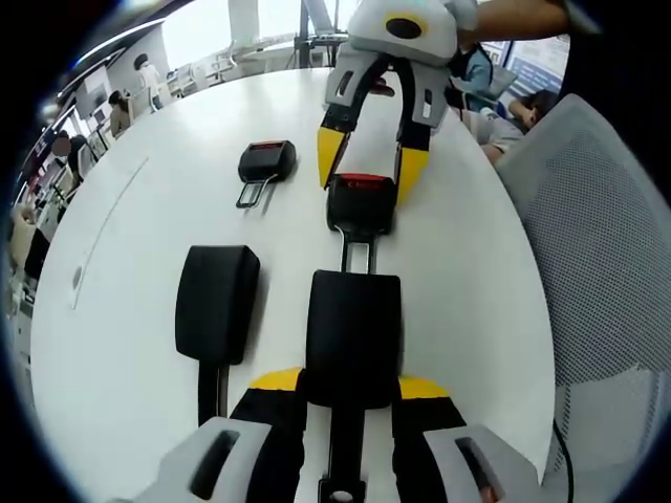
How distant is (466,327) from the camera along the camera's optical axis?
0.464 ft

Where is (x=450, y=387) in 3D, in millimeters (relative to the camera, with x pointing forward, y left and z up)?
(123, -71, -82)

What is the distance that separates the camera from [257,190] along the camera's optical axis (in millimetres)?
188

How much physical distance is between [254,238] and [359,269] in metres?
0.09

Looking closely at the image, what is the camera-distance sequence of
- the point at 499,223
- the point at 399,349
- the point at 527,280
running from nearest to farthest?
the point at 399,349, the point at 527,280, the point at 499,223

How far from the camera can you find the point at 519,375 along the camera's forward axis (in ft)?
0.40

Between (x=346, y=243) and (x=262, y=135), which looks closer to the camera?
(x=346, y=243)

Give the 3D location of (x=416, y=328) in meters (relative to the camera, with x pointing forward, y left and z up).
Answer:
(0.141, -0.048, -0.042)

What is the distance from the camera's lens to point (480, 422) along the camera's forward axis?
0.11 metres

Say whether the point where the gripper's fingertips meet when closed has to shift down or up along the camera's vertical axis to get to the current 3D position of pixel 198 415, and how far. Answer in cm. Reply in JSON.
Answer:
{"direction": "down", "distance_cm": 3.9}

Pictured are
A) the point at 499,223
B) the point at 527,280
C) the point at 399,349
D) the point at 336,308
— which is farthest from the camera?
the point at 499,223

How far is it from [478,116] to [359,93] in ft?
3.12

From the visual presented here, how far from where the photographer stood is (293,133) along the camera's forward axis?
24.0 centimetres

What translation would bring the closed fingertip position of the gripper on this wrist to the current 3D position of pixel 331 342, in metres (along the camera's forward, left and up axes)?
(-0.012, 0.010, 0.022)

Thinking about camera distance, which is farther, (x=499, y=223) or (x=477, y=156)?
(x=477, y=156)

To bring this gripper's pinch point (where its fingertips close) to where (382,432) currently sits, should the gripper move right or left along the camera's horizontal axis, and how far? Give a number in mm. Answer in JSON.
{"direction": "right", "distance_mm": 20}

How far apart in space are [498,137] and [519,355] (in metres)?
0.87

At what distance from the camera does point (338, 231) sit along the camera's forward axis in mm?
166

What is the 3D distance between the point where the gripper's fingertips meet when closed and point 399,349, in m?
0.04

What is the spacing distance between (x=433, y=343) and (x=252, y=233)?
16.2 centimetres

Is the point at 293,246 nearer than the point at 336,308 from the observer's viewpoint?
No

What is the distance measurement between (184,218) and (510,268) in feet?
1.05

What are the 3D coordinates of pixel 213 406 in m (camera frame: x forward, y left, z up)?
(0.104, 0.085, -0.090)

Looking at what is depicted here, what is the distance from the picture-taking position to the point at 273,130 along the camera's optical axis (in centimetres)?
24.6

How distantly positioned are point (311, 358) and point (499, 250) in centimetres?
18.7

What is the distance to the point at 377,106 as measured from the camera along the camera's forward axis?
291 mm

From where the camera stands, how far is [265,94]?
1.055 feet
